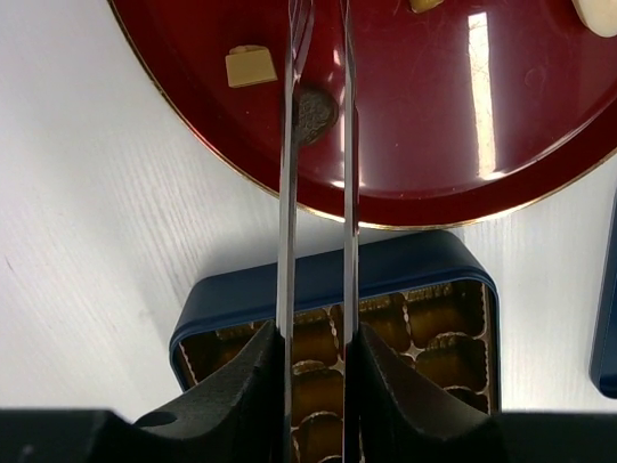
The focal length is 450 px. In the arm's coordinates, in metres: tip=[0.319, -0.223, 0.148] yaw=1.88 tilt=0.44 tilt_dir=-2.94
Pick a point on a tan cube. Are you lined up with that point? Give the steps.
Tan cube: pixel (251, 65)
Spot straight below the gripper: (305, 211)
Gap right in the image ≈ -0.026 m
Gap up in the image ≈ 0.081 m
Image right, in the arm's axes = (cos(yaw), sin(yaw)) = (cos(1.88), sin(1.88)) = (-0.304, 0.953)
Image up, in the arm's axes = (-sin(yaw), cos(yaw)) = (-0.953, -0.304)
Move = gap right * image right + gap up * image up = -0.026 * (-0.304, 0.953) + 0.081 * (-0.953, -0.304) = (-0.069, -0.049) m
Target = tip + move = (0.319, -0.223) + (-0.069, -0.049) = (0.250, -0.272) m
Length of the move = sqrt((-0.069)^2 + (-0.049)^2) = 0.085 m
Lined up (within 0.02 m)? 0.085 >= 0.02, so no
